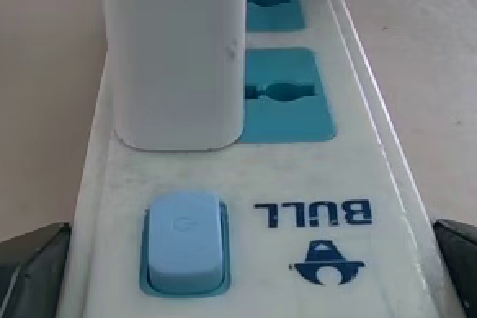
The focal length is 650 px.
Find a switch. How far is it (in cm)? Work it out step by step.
Location: (187, 245)
Endpoints: (142, 243), (227, 243)
Span in the image = 227 - 142 = 85 px
Actual span ~ 1.2 cm
Depth = focal length * actual span / span in the image = 650 * 1.2 / 85 = 9.2 cm
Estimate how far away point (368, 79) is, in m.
0.134
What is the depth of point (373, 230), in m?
0.100
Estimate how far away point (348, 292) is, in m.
0.091
